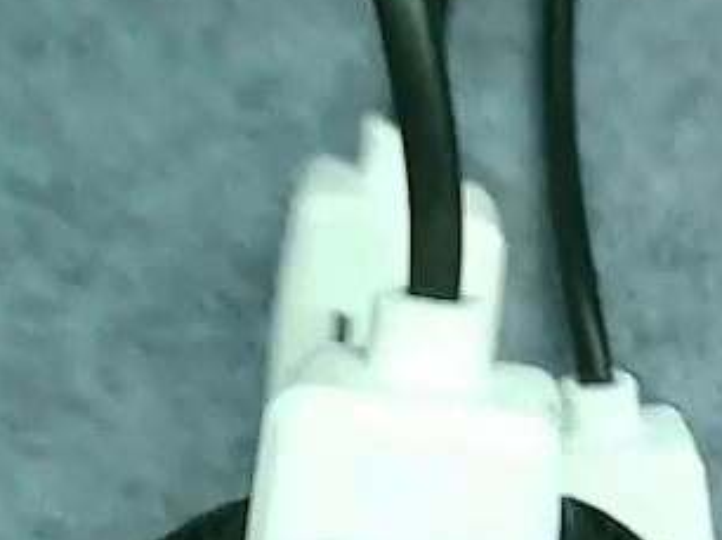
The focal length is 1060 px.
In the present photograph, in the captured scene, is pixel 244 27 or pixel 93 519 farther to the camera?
pixel 93 519

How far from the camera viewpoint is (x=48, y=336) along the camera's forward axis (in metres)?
0.17

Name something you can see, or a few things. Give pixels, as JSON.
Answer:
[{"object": "black cord", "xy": [397, 38]}]

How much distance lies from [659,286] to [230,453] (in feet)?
0.24

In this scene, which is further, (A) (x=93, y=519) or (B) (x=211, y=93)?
(A) (x=93, y=519)

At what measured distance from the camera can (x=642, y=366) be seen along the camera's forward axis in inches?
6.36

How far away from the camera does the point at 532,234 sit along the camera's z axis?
0.15 meters

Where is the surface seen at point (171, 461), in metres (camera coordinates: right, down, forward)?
(-0.031, 0.031, 0.174)

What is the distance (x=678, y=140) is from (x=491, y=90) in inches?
1.06

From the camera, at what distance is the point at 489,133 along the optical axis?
5.82 inches

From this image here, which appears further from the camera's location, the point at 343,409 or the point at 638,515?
the point at 638,515

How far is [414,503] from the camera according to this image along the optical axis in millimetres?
100

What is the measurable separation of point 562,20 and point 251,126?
45 mm

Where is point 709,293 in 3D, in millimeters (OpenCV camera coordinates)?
(52, 3, 156)

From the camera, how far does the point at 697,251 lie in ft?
0.50

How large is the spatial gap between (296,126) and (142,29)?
0.077ft

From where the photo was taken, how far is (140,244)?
159 millimetres

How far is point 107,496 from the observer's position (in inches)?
6.99
